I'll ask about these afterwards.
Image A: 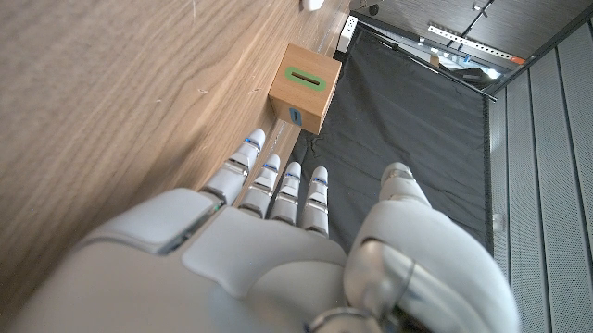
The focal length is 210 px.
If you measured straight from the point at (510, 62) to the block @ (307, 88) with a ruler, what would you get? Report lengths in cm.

250.1 centimeters

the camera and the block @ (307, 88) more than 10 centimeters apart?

Yes

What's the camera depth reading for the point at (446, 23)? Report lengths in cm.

176.2 centimeters

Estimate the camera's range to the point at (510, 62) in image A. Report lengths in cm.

181.8 centimeters

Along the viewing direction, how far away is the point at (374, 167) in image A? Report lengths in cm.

80.2 centimeters

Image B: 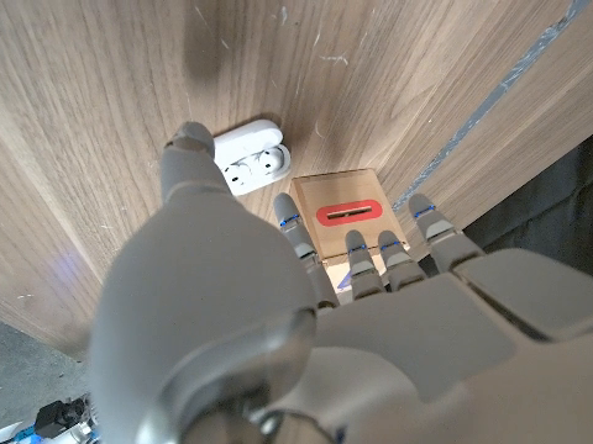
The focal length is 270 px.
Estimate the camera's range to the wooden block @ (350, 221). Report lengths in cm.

23.3 centimeters

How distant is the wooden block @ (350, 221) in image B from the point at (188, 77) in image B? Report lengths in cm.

14.9 centimeters

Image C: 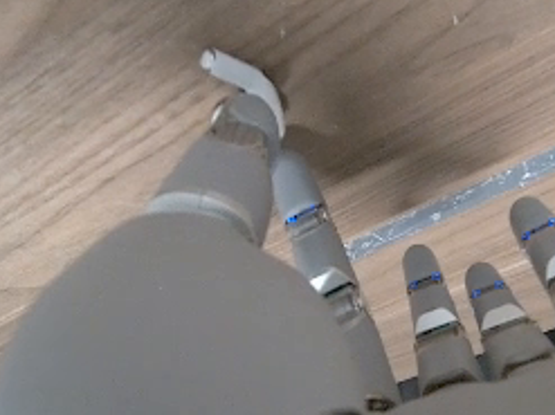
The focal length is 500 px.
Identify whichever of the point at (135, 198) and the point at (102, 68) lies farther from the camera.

The point at (135, 198)

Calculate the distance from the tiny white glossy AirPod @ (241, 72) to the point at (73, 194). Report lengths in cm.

8.0 centimeters

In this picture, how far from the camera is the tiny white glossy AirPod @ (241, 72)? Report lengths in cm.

15.6 centimeters

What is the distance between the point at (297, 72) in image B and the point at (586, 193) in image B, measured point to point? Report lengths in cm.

47.0 centimeters

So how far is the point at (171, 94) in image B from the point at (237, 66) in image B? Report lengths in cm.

4.1 centimeters

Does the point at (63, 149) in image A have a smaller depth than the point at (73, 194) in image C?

Yes

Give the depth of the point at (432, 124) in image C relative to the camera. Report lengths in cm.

18.5 centimeters

